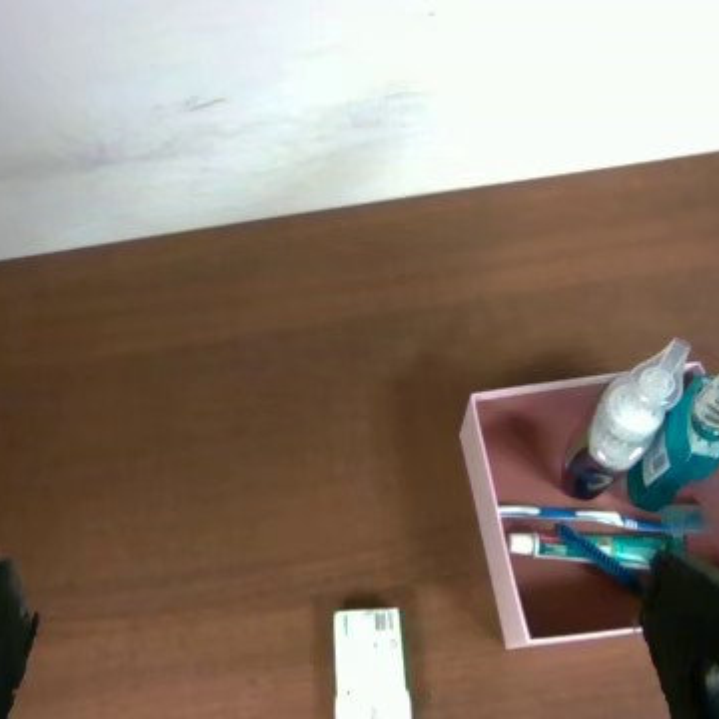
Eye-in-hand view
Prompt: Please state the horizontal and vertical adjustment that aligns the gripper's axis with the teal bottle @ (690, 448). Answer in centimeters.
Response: The in-plane displacement from the gripper axis to the teal bottle @ (690, 448) amounts to 24.5 centimeters right and 18.5 centimeters down.

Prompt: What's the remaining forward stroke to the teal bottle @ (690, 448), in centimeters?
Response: Something like 31.4 centimeters.

